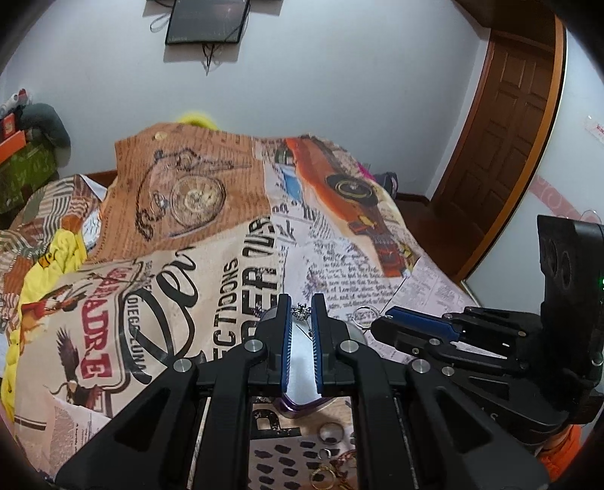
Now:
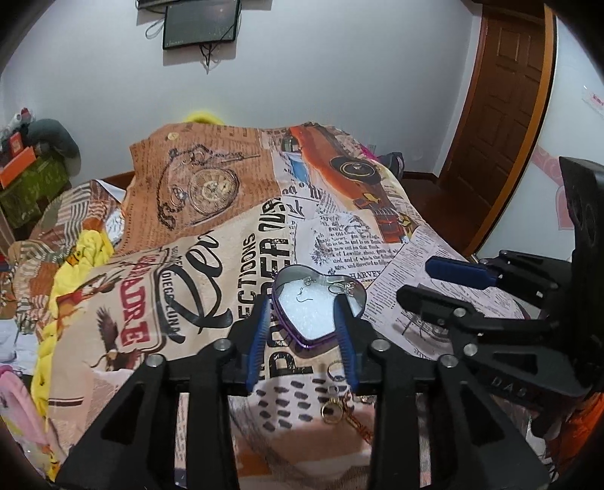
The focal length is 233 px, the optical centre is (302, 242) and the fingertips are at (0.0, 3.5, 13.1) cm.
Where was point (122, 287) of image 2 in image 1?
[84, 308]
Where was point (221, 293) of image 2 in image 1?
[194, 328]
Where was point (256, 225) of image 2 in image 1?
[240, 249]
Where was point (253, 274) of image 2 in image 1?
[233, 310]
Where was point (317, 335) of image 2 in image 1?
[308, 397]
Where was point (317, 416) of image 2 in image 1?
[305, 483]
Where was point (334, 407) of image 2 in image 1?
[325, 473]
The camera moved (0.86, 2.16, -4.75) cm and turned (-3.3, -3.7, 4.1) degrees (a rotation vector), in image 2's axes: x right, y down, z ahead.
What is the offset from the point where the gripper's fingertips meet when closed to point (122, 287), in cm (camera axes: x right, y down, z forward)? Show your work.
In image 1: (84, 308)
Lens distortion: too large to triangulate
Depth ≈ 22.9 cm
Right of the camera ≈ -23.2 cm
Down from the camera ≈ 5.8 cm
Offset = (right, down, depth) − fingertips = (-23.2, 5.8, 22.9) − (0.0, 3.5, 13.1) = (-23.2, 2.3, 9.8) cm
Between the fingers? no
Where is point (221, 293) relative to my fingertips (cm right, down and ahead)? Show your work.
In image 1: (194, 328)
Lens distortion: too large to triangulate
Depth ≈ 27.2 cm
Right of the camera ≈ -10.1 cm
Down from the camera ≈ 6.3 cm
Offset = (right, down, depth) − fingertips = (-10.1, 6.3, 27.2) − (0.0, 3.5, 13.1) = (-10.1, 2.8, 14.1) cm
Between the fingers? no
